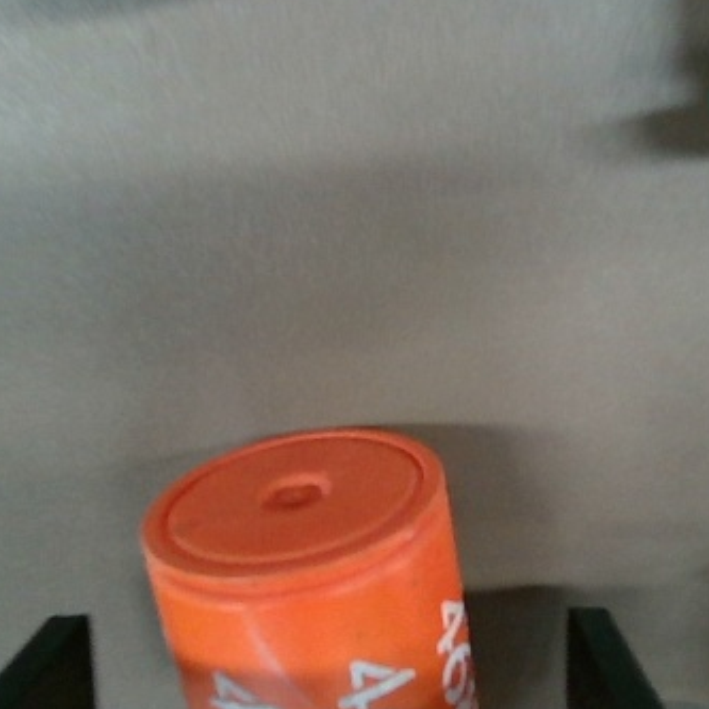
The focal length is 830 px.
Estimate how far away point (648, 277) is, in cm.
13.3
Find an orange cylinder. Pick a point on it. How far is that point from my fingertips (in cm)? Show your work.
Where the fingertips would meet: at (333, 632), depth ≈ 16.4 cm
Orange cylinder: at (326, 641), depth ≈ 10.6 cm
Ahead = object depth - fingertip depth = 10.6 - 16.4 = -5.8 cm
Right of the fingertips ≈ 0.3 cm
Down from the fingertips ≈ -2.1 cm
Distance = sqrt(ahead^2 + right^2 + down^2) = sqrt((-5.8)^2 + 0.3^2 + (-2.1)^2) = 6.2 cm
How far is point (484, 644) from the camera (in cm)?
15.4
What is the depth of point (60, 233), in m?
0.136
